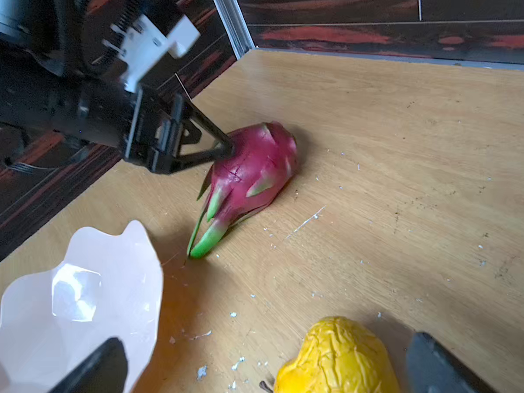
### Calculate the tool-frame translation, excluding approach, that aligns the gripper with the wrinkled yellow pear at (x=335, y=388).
You'd move 0.040m to the right and 0.090m down.

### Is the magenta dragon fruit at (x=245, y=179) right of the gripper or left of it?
Left.

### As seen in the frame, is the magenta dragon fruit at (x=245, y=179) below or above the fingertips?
In the frame, the magenta dragon fruit at (x=245, y=179) is above the fingertips.

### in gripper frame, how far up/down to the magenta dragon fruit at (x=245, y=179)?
Shift 0.055m down.

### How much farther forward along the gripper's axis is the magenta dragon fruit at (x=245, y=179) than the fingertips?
Estimated 0.235m.

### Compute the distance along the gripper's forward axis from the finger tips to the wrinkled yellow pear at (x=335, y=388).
I'd say 0.043m.

